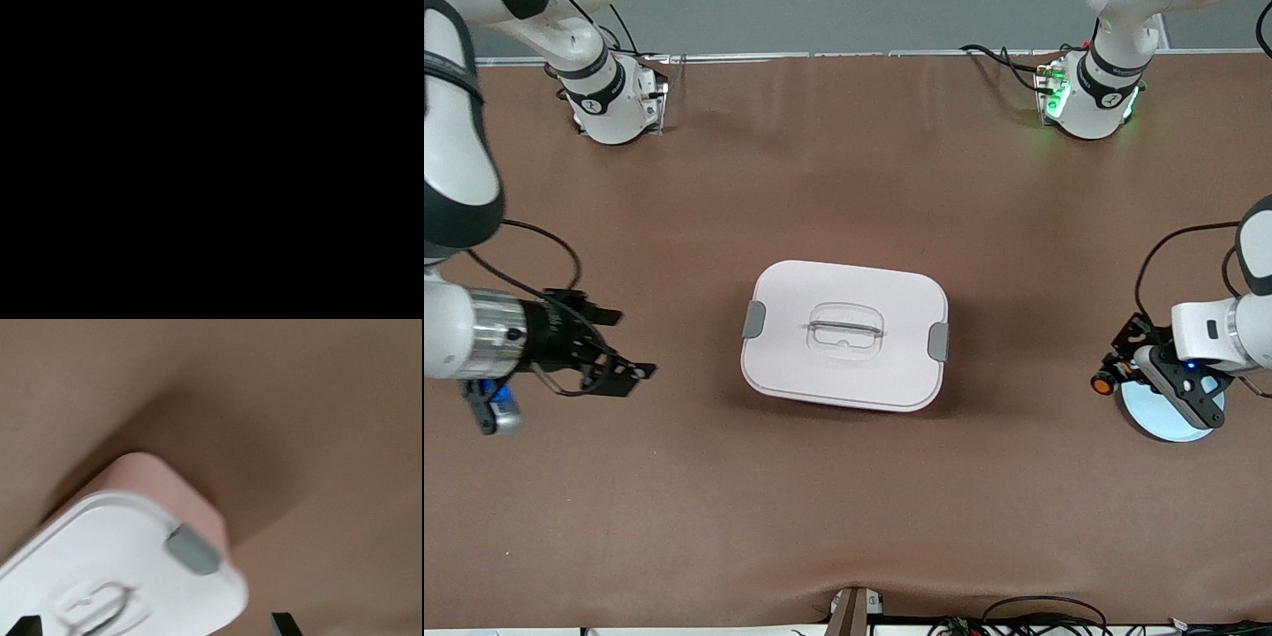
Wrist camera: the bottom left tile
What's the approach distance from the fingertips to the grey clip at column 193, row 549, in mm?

231 mm along the approach axis.

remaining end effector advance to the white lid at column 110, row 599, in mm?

Estimated 285 mm.

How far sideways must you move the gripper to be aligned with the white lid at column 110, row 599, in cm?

I'd say 7.2 cm left.

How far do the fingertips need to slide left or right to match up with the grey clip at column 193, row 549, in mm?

24 mm right, more or less.

